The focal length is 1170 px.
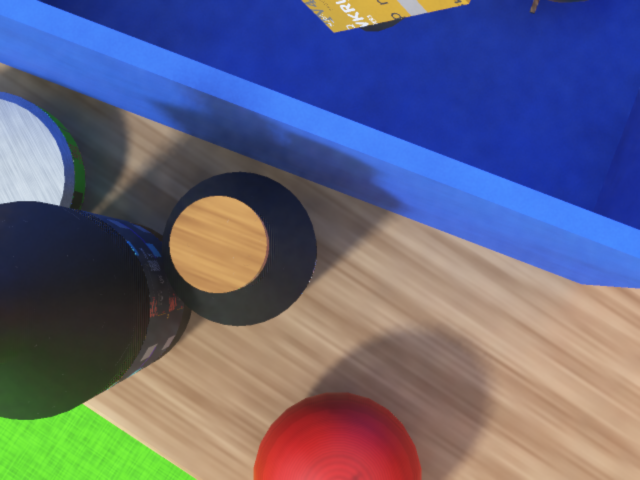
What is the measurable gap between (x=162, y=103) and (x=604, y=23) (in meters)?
0.245

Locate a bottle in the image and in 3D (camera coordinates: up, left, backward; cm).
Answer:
[239, 249], at (-0.3, 2.5, -36.1)

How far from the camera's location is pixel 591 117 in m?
0.590

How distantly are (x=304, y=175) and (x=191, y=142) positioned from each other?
0.064 m

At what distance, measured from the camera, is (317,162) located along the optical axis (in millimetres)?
471

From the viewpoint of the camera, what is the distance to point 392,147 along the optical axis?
1.221 ft

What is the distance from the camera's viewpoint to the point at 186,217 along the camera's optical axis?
0.361 metres

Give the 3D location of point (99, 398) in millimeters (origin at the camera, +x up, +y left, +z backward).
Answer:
(-80, 111, -590)

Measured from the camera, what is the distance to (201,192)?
44.0 centimetres

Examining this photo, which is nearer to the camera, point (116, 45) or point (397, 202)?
point (116, 45)

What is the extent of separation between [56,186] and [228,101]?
209mm

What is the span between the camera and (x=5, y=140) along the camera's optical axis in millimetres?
558

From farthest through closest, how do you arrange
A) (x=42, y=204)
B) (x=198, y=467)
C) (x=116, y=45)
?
(x=198, y=467), (x=42, y=204), (x=116, y=45)

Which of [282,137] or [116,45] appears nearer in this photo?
[116,45]

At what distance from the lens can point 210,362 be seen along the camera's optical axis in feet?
1.937

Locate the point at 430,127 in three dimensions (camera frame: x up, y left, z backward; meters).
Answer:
(0.057, -0.056, -0.590)

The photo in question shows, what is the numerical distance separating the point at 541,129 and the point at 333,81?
0.108 m

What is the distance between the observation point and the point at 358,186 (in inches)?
20.17
